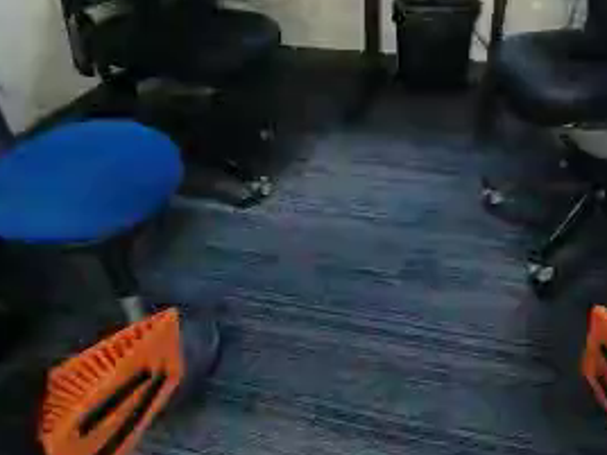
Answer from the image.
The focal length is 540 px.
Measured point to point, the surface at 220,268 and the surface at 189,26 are 75 cm apart.
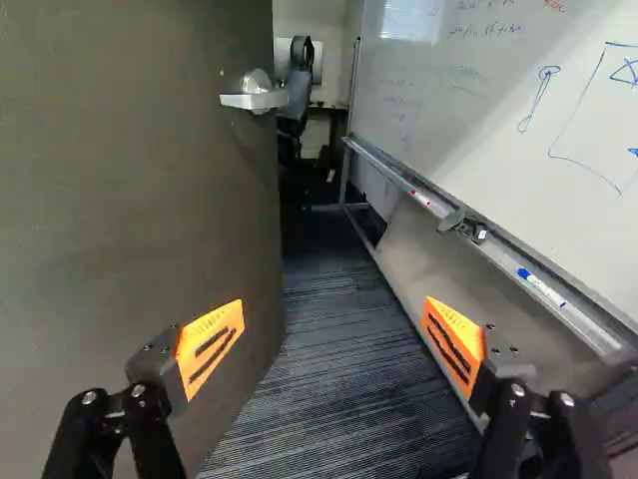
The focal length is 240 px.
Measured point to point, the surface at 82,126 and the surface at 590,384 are 115 cm apart.
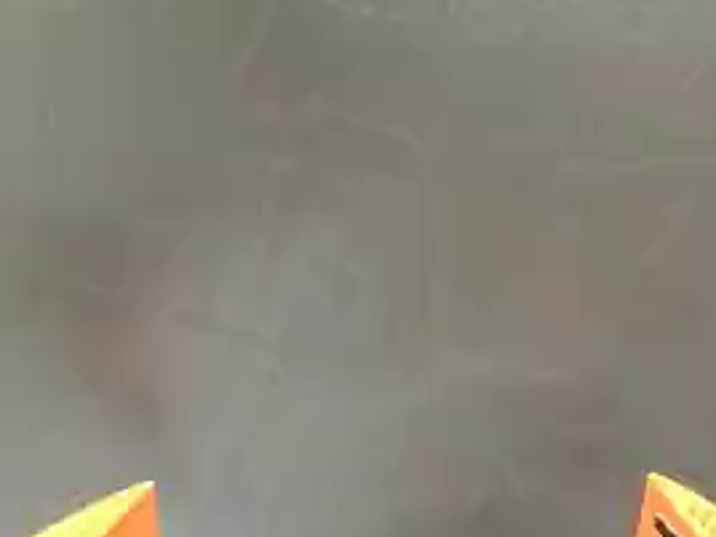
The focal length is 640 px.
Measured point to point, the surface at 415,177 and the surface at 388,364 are 6 cm apart.
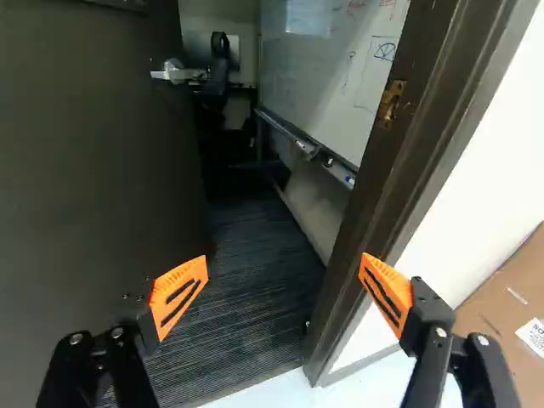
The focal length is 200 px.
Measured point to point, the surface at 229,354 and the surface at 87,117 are 98 cm apart.
